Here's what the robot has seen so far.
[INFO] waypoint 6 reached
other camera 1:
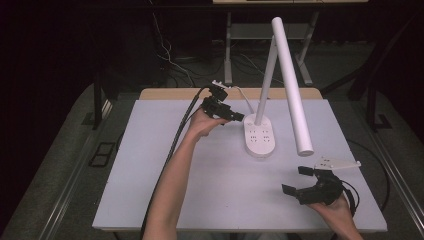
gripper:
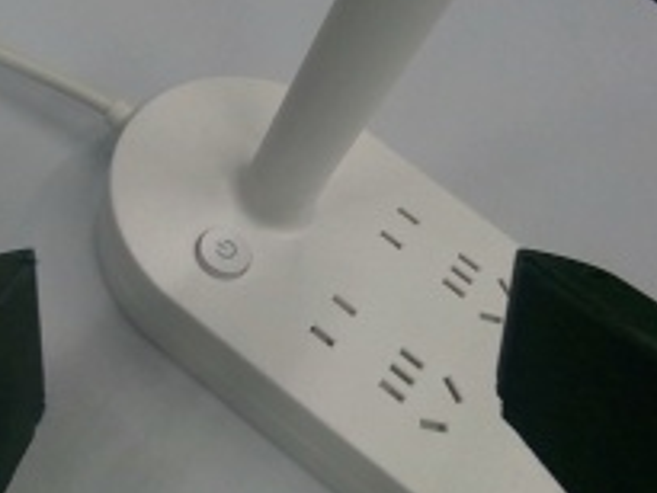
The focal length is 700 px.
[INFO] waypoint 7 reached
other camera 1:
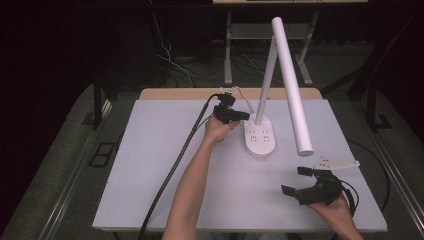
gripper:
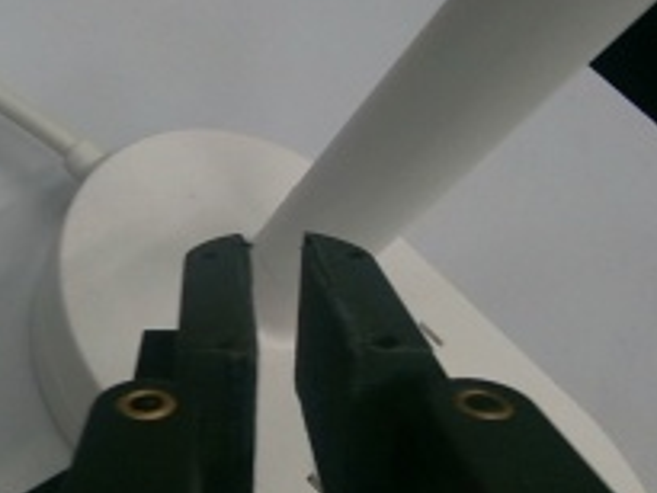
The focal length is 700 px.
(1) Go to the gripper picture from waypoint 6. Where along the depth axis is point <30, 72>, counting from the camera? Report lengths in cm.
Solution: 22.4 cm.
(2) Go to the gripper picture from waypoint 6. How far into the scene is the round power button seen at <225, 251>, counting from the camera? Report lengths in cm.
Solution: 19.6 cm.
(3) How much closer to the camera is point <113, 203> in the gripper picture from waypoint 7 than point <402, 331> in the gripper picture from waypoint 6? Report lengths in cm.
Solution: 5.4 cm.
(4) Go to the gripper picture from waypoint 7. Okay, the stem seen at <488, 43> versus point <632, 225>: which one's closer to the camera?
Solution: The stem seen at <488, 43>.
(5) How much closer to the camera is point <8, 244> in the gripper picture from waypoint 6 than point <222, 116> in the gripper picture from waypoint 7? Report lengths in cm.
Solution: 3.3 cm.
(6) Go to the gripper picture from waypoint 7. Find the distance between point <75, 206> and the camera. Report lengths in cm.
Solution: 15.0 cm.
